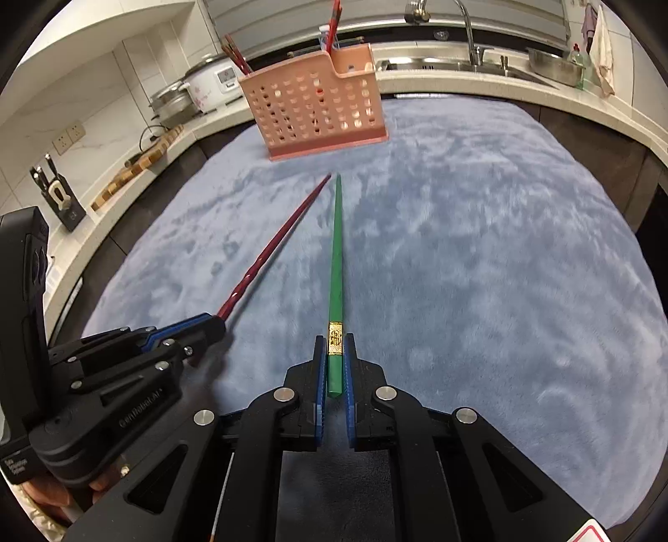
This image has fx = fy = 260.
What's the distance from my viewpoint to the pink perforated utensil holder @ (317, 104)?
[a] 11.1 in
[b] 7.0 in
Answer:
[a]
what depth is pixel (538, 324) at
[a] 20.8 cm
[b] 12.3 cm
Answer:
[b]
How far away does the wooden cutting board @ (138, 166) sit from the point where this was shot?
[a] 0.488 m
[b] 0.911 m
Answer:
[a]
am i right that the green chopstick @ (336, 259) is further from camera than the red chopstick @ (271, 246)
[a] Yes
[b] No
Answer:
[b]
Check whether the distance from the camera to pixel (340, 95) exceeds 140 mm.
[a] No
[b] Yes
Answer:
[b]
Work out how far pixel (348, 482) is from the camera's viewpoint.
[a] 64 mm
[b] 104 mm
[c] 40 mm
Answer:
[b]
